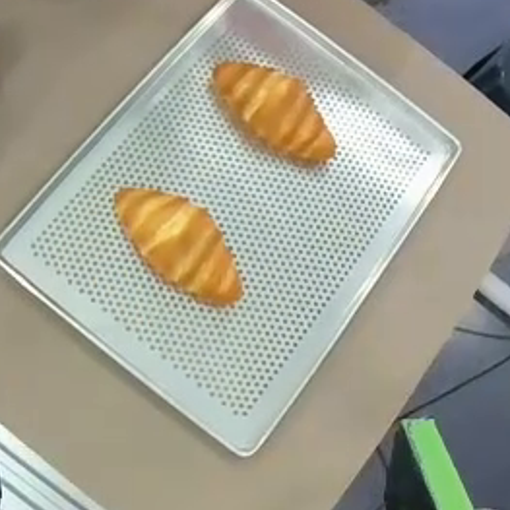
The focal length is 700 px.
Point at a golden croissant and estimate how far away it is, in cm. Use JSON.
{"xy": [175, 233], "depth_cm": 61.9}
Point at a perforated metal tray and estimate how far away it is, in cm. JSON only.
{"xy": [313, 233], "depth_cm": 68.8}
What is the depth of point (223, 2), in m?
0.734
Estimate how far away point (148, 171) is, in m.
0.684
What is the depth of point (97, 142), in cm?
68.4
